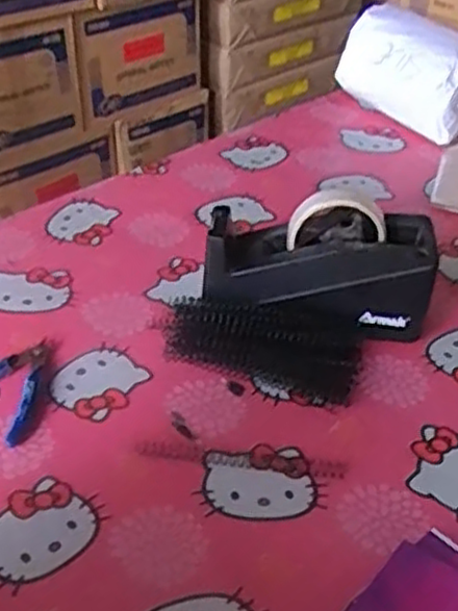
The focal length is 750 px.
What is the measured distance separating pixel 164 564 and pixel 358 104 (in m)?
0.804

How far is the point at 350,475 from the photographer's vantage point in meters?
0.554

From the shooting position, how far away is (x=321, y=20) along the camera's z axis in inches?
105.19

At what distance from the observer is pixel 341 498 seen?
538 mm

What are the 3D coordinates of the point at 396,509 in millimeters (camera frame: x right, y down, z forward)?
(123, 150, 532)

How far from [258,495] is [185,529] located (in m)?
0.060

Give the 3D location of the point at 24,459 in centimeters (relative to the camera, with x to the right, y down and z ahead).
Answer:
(-15.5, 11.7, 55.7)

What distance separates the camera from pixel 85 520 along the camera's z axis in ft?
1.689

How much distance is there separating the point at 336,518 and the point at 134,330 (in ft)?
0.872

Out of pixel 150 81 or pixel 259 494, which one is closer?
pixel 259 494

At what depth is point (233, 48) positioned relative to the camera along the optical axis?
252.7cm

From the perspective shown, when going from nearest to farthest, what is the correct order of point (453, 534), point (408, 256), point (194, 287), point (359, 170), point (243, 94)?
point (453, 534) < point (408, 256) < point (194, 287) < point (359, 170) < point (243, 94)

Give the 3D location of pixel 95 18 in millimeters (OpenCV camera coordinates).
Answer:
(-356, -757, 2109)

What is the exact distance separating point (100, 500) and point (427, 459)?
0.253 m

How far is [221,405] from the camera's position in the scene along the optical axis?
2.020ft

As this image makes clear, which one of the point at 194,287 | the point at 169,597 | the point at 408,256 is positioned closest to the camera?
the point at 169,597

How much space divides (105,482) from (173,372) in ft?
0.423

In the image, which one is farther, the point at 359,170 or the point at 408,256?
the point at 359,170

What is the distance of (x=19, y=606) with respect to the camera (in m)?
0.460

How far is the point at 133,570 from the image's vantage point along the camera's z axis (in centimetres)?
48.1

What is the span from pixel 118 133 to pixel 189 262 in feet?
5.228

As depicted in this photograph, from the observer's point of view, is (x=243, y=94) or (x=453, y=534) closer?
(x=453, y=534)

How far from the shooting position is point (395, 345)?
0.681m
